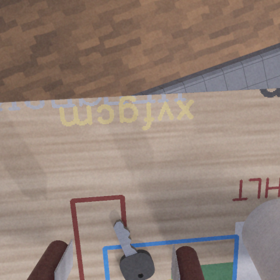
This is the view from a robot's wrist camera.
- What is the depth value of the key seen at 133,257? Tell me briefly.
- The depth is 18.1 centimetres.
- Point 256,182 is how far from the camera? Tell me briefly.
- Depth: 17.7 centimetres.
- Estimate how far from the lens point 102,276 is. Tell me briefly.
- I'd estimate 18.8 centimetres.
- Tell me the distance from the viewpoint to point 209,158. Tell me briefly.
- Approximately 17.0 centimetres.
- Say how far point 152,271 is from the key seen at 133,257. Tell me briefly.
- It's about 1.8 centimetres.
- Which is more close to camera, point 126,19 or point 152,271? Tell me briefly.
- The nearer one is point 152,271.
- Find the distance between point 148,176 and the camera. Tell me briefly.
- It's about 17.0 centimetres away.
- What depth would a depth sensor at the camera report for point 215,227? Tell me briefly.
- That's 18.4 centimetres.
